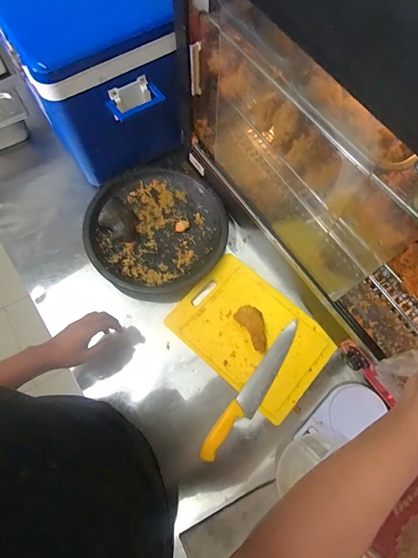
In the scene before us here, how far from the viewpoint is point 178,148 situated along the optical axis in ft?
3.020

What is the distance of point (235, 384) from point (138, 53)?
69.6 centimetres

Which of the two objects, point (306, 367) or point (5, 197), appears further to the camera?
point (5, 197)

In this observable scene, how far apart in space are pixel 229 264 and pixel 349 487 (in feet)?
1.862

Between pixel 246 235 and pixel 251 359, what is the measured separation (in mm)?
305

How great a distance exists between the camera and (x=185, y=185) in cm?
91.1

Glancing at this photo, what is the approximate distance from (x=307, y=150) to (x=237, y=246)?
329 millimetres

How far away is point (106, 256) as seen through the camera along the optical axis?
842 mm

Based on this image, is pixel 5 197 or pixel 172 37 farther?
pixel 5 197

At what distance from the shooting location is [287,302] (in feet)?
2.750

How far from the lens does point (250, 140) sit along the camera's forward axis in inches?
32.69

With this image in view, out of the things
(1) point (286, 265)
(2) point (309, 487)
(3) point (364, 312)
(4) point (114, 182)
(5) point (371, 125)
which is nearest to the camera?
(2) point (309, 487)

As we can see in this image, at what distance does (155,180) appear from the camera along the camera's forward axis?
0.910m

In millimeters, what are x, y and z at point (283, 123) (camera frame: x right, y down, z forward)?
(134, -278, 627)

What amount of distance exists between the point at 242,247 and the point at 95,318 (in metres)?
0.395

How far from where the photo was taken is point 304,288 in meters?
0.833

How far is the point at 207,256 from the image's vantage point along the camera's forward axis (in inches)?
33.46

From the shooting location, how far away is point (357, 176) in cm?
59.1

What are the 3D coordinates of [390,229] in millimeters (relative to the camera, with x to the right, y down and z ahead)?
(311, -84, 599)

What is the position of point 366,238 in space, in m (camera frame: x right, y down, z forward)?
(0.283, -0.072, 0.630)

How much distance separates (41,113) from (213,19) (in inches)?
20.05

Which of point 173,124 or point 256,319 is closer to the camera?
point 256,319

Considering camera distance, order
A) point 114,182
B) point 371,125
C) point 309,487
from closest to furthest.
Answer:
point 309,487 → point 371,125 → point 114,182
